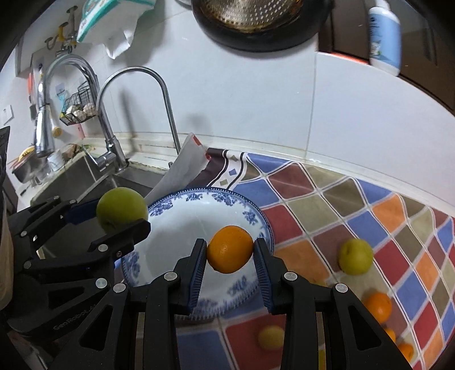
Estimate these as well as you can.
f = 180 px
**Question:** When the green apple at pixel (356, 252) is dragged toward the photo's centre, which side of it trails, right or left?
**Answer:** right

**Question:** To make 'the green apple is ___ the camera than the small orange at pixel (229, 249)' true, which would you put in the blank, farther from or closer to?
**Answer:** farther from

**Question:** Which way must the camera pan, left or right, for the green apple to leave the frame without ever passing the middle?
**Answer:** left

**Question:** Suppose a lens blur is added that grows stronger with distance from the camera. Which of the small orange at pixel (229, 249) or the green apple would be less blurred?
**Answer:** the small orange

